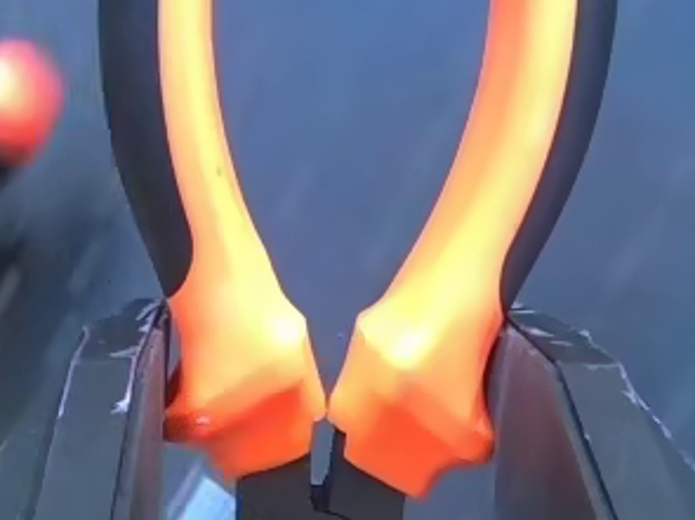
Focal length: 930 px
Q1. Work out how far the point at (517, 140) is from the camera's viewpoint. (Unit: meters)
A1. 0.117 meters

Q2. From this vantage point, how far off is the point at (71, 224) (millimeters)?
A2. 259 millimeters

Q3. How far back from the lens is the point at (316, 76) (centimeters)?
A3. 22.0 centimeters

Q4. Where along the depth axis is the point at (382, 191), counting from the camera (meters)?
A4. 0.219 meters

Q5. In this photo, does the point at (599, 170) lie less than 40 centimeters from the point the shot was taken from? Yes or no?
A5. yes

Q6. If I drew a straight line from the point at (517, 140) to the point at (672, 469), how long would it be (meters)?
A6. 0.042 meters

